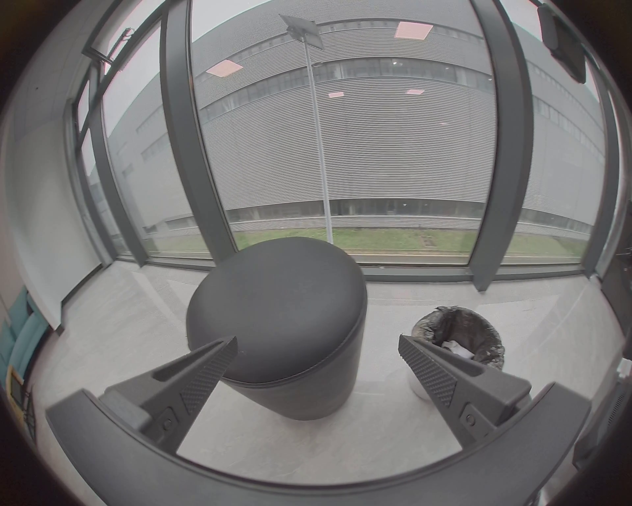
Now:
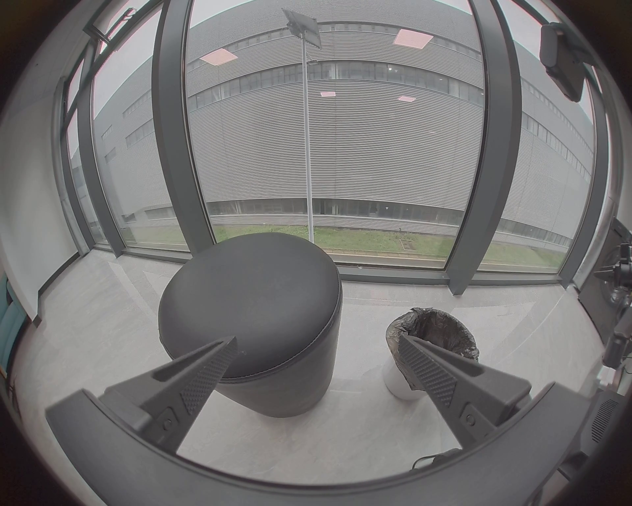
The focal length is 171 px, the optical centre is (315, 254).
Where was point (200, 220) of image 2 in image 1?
[221, 227]
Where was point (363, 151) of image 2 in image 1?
[377, 149]
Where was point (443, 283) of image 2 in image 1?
[467, 280]
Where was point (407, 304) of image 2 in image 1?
[431, 303]
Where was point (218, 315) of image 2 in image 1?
[244, 321]
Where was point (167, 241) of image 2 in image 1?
[190, 250]
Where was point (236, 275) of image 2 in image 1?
[260, 280]
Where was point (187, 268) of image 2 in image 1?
[212, 276]
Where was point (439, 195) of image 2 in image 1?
[457, 188]
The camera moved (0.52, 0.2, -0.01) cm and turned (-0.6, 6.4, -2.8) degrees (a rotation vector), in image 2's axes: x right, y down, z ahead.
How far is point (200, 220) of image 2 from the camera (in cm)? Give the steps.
In image 1: (221, 227)
Lens distortion: too large to triangulate
Depth by eye: about 86.3 cm
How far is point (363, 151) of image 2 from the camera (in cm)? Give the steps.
In image 1: (377, 149)
Lens distortion: too large to triangulate
Depth by eye: about 63.9 cm
